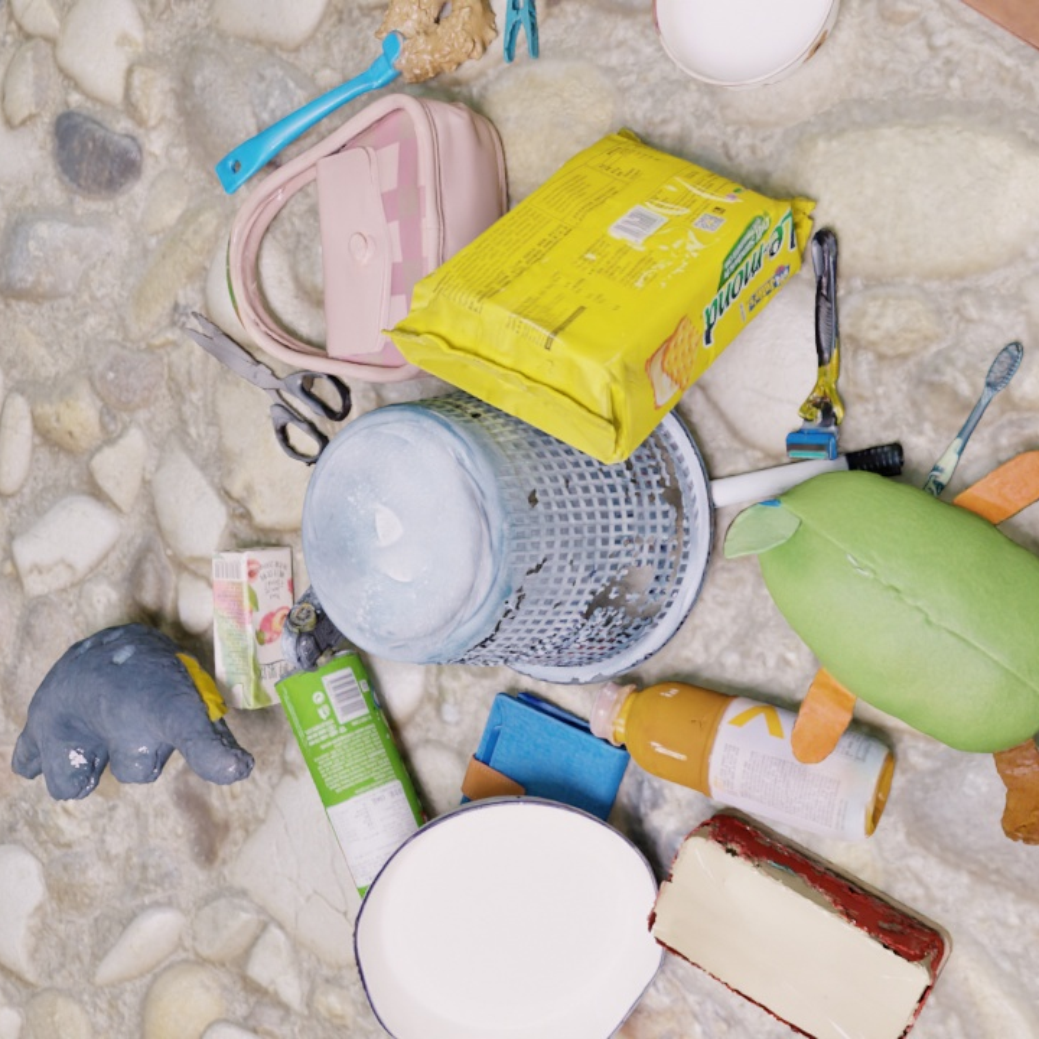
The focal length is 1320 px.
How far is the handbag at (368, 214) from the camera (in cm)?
95.5
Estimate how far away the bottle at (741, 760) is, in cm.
83.9
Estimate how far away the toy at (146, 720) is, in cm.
106.1
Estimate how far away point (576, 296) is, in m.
0.75
